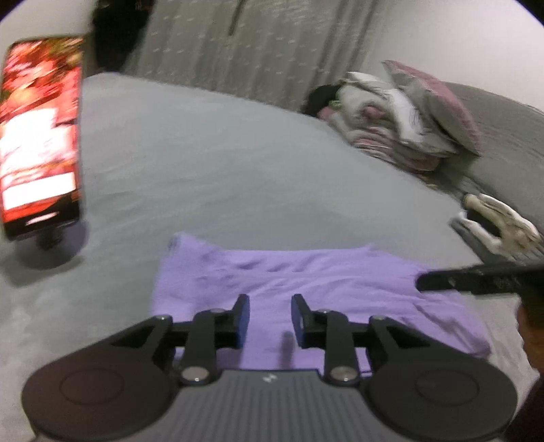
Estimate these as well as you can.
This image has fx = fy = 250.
(1) Report the depth difference of pixel (152, 106) with respect to pixel (116, 112). [cm] Answer in JSON.
Solution: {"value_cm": 12}
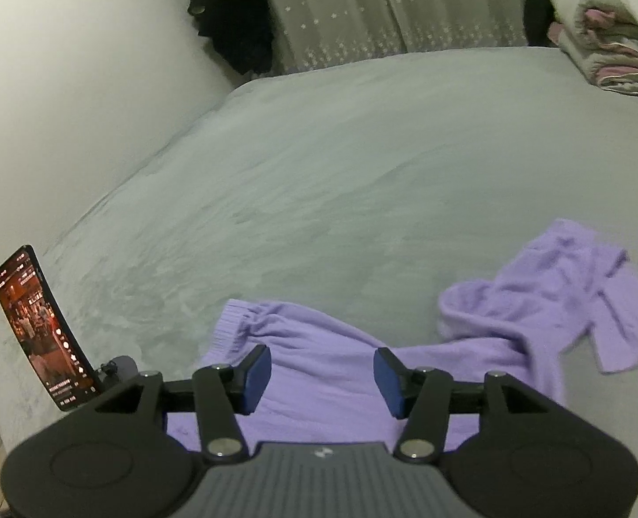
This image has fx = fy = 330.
(2) Report the depth difference of pixel (349, 175) with respect to pixel (146, 328). [cm] Answer in JSON.
Solution: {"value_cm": 10}
